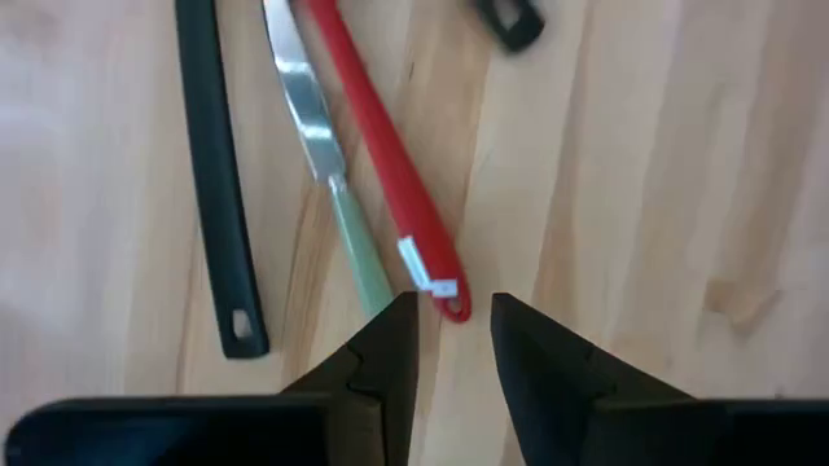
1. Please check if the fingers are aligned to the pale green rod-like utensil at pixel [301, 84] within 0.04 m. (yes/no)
No
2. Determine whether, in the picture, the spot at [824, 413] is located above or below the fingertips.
Below
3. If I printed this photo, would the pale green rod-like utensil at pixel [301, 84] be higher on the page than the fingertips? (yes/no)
Yes
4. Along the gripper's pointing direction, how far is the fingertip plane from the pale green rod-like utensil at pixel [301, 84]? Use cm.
12.9
